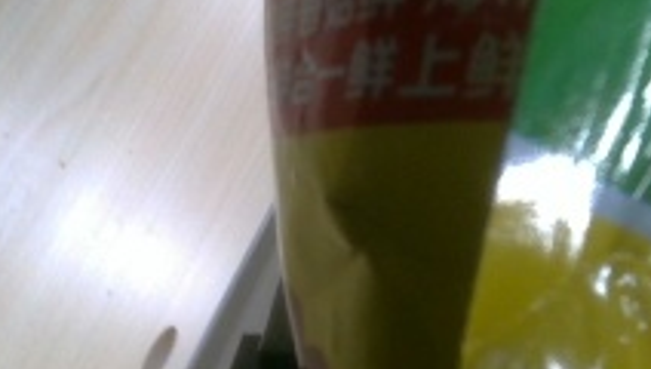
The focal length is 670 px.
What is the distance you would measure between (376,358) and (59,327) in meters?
0.356

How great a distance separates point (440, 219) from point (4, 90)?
0.258 meters

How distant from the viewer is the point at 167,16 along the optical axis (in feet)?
1.213

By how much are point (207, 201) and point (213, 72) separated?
0.115 m

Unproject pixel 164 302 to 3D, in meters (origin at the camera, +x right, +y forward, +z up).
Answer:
(-0.122, 0.509, -0.091)

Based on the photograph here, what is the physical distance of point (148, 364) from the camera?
52.4cm

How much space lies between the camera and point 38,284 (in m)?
0.340

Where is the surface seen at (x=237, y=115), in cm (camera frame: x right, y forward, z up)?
(-6.6, 52.1, 5.1)

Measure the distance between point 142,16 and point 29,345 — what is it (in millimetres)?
179

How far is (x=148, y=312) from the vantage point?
0.485 m

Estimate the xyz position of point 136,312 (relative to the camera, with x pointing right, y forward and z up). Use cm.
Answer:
(-13.1, 46.5, -8.9)

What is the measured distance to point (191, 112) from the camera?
0.440 metres

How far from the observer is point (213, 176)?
0.516m

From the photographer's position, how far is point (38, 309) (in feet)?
1.138

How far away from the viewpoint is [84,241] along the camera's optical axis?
1.207 ft

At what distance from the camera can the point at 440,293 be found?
0.054m

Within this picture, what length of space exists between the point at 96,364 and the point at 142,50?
0.683ft

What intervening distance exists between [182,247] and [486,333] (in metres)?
0.471
